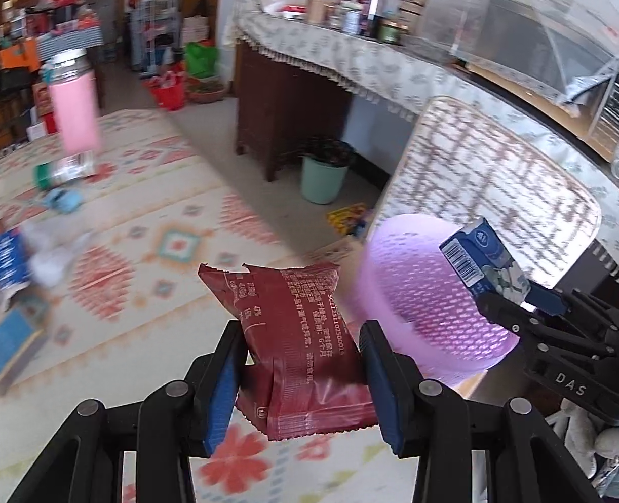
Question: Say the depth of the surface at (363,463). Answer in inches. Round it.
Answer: 8 in

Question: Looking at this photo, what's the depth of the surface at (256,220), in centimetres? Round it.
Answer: 36 cm

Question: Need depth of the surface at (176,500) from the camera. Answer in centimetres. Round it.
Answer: 4 cm

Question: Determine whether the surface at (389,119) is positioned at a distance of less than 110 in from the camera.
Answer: yes

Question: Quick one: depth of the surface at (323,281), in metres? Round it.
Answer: 0.13 m

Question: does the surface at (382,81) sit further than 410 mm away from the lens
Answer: yes

